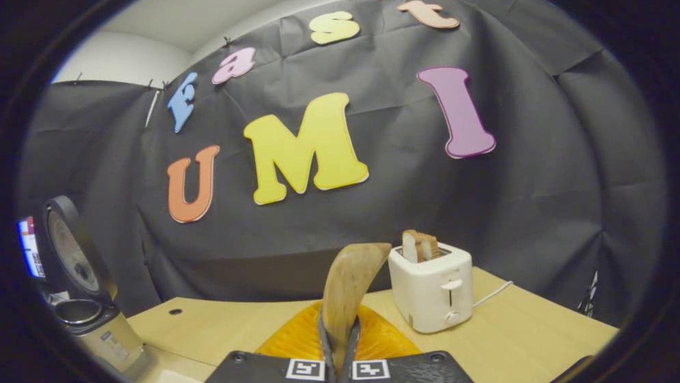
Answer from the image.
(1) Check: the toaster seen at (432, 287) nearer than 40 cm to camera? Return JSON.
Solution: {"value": true}
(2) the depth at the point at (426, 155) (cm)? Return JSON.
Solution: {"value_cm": 52.7}
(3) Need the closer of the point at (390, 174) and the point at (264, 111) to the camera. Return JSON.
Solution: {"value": "point at (390, 174)"}
